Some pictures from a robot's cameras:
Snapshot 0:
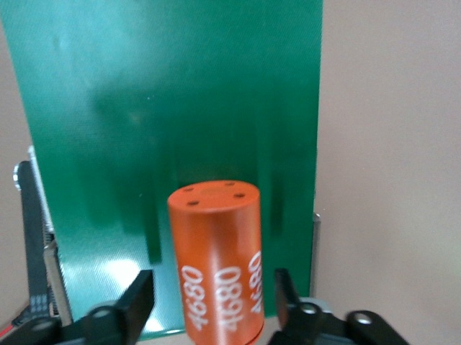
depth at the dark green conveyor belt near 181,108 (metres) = 0.142
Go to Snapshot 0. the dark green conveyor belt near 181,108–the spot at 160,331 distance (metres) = 0.143
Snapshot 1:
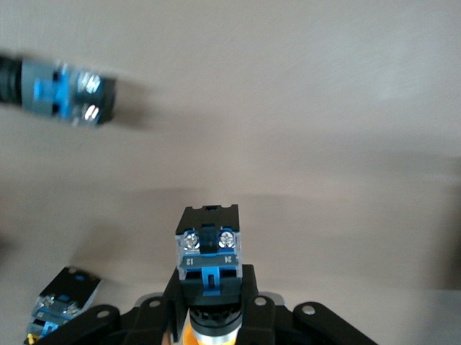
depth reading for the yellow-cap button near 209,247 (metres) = 0.131
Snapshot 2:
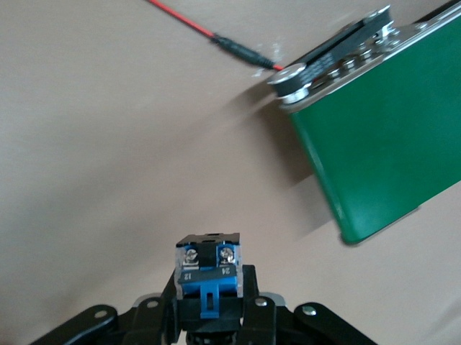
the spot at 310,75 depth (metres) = 0.201
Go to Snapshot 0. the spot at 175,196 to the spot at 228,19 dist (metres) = 0.090
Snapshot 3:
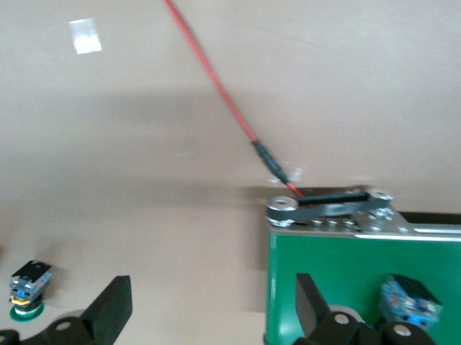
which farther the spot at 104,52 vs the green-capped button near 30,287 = green-capped button near 30,287
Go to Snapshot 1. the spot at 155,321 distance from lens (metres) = 0.103
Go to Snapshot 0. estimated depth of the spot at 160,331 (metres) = 0.181
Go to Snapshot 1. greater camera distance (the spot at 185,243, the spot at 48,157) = spot at 48,157
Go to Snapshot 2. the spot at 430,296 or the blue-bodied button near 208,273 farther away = spot at 430,296
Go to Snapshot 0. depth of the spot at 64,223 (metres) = 0.147
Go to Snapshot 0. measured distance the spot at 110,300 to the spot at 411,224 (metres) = 0.281
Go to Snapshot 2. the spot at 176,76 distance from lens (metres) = 0.241
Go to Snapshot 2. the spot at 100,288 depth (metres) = 0.301
